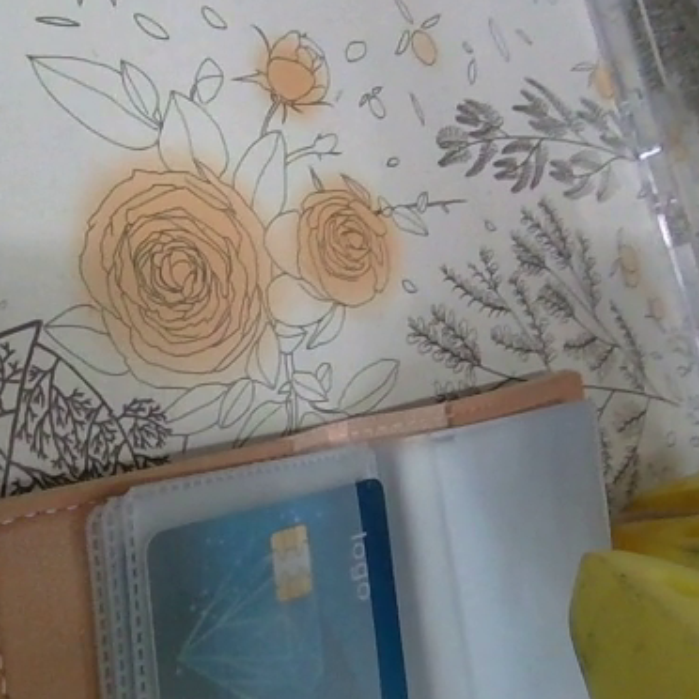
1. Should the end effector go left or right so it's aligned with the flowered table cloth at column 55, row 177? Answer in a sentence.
Relative to the end effector, the flowered table cloth at column 55, row 177 falls on the left.
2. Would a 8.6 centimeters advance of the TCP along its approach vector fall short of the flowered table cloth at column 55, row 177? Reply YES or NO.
NO.
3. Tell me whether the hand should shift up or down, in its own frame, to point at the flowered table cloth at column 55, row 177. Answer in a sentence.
To aim directly at the flowered table cloth at column 55, row 177, the end effector must shift, in its own frame, up.
